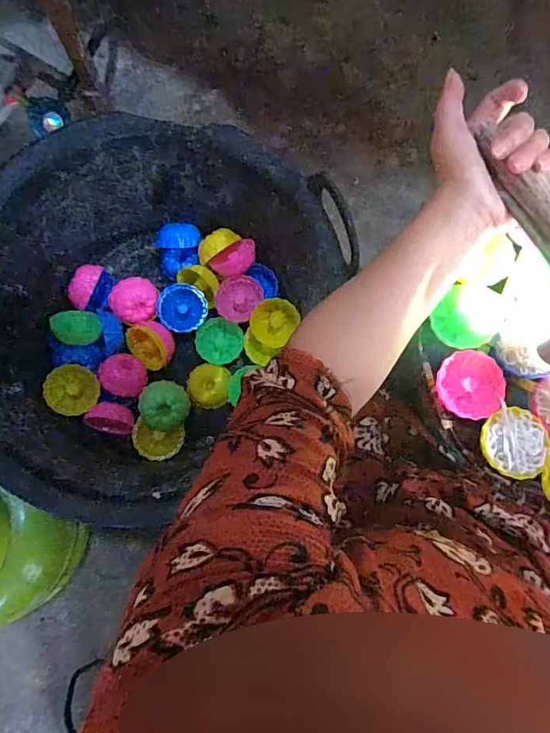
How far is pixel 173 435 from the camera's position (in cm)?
59.0

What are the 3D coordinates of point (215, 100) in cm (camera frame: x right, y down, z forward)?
(-12.6, -56.6, 100.7)

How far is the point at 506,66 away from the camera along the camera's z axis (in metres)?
1.133

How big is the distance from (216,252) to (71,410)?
0.266 meters

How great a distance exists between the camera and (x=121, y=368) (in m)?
0.582

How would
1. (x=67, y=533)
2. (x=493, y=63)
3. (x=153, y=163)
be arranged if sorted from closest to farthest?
1. (x=153, y=163)
2. (x=67, y=533)
3. (x=493, y=63)

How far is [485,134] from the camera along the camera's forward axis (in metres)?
0.339

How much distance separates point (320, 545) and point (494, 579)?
15.1 cm

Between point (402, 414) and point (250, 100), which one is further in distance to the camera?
point (250, 100)

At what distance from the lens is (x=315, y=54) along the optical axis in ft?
3.311

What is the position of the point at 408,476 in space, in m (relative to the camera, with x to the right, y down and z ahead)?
(0.173, 0.144, 0.587)

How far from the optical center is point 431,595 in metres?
0.277

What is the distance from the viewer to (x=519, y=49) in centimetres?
110.7

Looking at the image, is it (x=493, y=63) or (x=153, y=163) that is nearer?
(x=153, y=163)

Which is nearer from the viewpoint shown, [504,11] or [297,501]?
[297,501]

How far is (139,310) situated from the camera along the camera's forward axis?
59.3 cm

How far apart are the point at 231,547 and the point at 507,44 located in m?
1.364

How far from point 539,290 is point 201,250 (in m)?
0.388

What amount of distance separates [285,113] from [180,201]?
0.553 metres

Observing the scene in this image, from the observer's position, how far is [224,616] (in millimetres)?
191

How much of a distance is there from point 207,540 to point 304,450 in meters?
0.084

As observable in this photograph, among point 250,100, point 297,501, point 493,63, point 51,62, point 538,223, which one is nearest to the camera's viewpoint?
point 297,501

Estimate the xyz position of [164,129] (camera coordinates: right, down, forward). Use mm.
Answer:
(-124, -265, 530)
